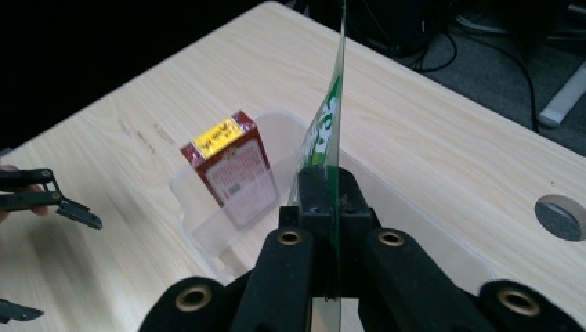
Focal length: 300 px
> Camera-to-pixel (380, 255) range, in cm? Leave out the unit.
6.4
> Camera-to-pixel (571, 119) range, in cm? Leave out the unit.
114.9
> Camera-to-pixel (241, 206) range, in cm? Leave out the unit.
28.9
